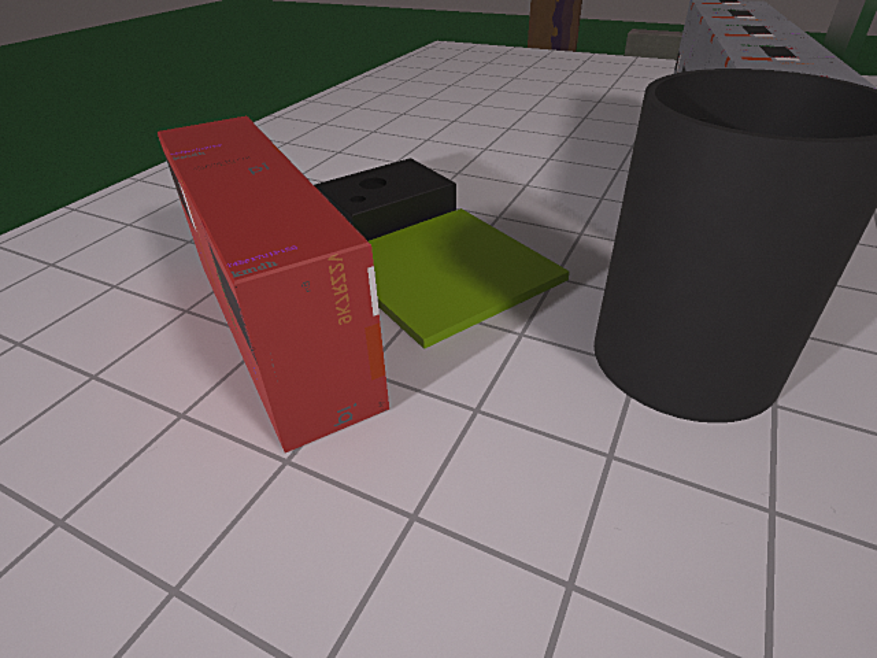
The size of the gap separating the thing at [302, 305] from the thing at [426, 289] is 0.8 inches.
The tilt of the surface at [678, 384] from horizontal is 90°.
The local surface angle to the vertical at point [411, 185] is 90°.
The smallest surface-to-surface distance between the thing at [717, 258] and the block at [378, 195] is 4.3 inches.
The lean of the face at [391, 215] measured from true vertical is 0°.
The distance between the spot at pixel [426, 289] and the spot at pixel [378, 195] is 3.3 inches.
